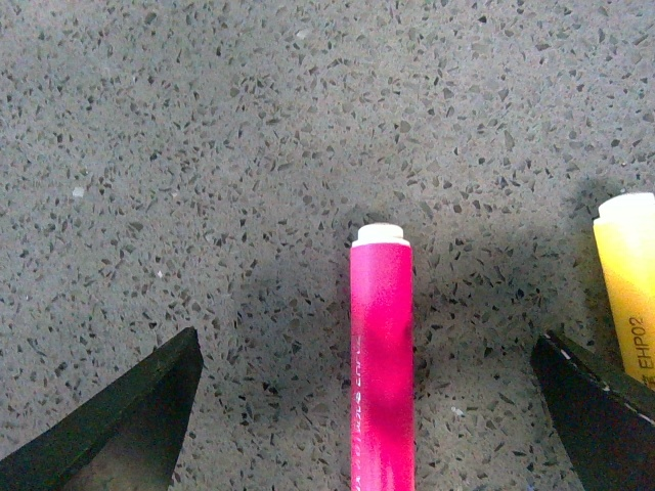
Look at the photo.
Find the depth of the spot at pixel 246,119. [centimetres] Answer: 12.1 centimeters
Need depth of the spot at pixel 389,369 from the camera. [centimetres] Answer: 9.5 centimeters
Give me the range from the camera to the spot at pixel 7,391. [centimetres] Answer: 12.0 centimeters
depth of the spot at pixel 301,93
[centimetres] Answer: 12.0 centimeters
